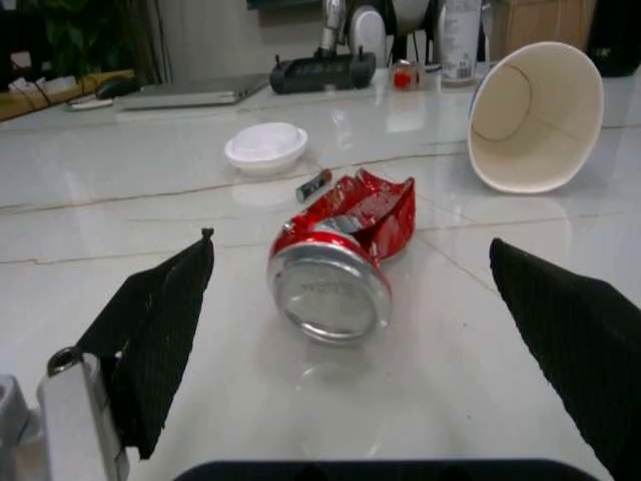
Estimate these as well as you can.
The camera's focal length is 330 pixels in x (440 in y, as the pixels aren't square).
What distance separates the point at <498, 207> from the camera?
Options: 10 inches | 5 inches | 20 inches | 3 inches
10 inches

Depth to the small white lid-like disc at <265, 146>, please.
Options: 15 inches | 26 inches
15 inches

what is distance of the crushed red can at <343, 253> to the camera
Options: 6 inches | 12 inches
6 inches

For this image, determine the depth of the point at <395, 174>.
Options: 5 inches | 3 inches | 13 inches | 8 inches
13 inches

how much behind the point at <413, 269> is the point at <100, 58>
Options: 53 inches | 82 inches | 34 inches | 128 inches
82 inches

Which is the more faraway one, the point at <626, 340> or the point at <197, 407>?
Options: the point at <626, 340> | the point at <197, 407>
the point at <197, 407>

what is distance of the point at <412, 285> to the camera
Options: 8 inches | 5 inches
8 inches

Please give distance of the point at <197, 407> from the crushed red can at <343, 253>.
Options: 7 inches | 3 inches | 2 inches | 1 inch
3 inches

